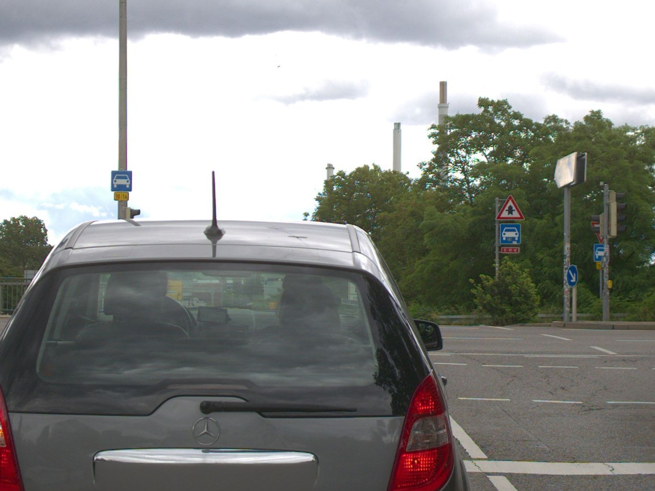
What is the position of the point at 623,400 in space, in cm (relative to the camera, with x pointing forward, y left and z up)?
(1454, -291, -151)

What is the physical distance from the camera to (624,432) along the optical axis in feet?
39.1

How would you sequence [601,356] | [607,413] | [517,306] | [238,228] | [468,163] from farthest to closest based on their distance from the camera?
[468,163], [517,306], [601,356], [607,413], [238,228]

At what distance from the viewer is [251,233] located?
5.12 meters

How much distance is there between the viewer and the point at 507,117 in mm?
73123

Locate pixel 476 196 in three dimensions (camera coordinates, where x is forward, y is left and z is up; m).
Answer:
(71.67, -7.23, 2.37)

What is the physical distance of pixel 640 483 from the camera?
9271 mm

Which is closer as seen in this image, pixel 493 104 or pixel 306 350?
pixel 306 350

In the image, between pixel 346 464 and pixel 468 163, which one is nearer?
pixel 346 464

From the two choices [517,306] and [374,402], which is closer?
[374,402]

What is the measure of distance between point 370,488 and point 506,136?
230 ft

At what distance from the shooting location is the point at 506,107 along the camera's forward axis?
73914mm

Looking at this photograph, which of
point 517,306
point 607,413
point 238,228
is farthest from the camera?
point 517,306

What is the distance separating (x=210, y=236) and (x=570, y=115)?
56.0 meters

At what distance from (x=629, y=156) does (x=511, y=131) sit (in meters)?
19.8

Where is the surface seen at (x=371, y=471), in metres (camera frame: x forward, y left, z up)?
(4.41, -0.13, -0.67)

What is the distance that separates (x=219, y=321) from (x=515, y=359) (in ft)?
42.1

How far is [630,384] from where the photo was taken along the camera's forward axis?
16214 mm

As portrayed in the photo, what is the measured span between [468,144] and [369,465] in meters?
67.1

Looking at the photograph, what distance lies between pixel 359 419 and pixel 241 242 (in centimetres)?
81

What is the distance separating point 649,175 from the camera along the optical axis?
51827 mm

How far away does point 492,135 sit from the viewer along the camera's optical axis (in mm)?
72846

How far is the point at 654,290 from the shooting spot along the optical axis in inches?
1992
